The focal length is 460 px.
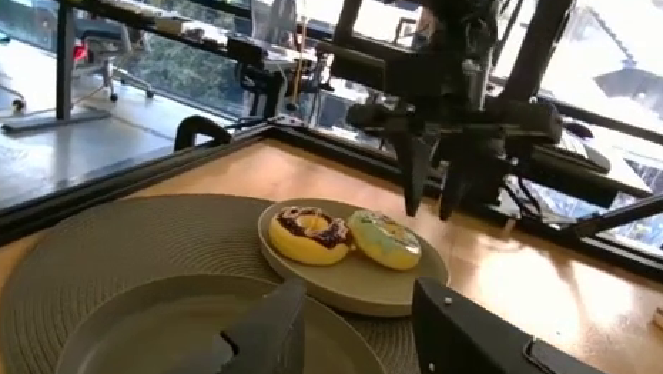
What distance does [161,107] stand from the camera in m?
3.674

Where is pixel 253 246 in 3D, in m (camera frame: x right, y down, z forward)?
(-0.077, 0.058, 0.447)

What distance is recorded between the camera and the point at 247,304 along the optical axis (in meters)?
0.344

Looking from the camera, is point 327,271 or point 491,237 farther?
point 491,237

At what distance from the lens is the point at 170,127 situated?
10.928 ft

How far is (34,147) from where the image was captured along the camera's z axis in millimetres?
2451

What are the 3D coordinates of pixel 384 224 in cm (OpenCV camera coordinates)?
(5.4, 4.0, 48.5)

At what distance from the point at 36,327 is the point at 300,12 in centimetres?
290.6

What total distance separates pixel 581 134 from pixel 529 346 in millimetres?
1485

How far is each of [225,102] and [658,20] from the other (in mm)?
2639

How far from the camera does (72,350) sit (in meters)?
0.242

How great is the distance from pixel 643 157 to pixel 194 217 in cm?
317.8

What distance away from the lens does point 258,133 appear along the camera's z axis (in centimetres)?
76.5

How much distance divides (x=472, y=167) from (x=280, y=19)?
2572 mm

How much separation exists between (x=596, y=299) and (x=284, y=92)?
1656 millimetres

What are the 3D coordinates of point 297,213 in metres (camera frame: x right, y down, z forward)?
(-0.035, 0.027, 0.461)

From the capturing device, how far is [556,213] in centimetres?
78.0

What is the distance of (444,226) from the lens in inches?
25.74

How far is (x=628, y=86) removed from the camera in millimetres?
2818

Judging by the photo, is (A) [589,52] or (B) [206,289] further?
(A) [589,52]

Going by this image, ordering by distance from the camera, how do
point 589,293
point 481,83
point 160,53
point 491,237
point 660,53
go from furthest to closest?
point 160,53 > point 660,53 > point 491,237 > point 589,293 > point 481,83

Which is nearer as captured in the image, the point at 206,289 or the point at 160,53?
the point at 206,289

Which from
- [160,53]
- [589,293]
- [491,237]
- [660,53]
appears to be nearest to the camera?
[589,293]
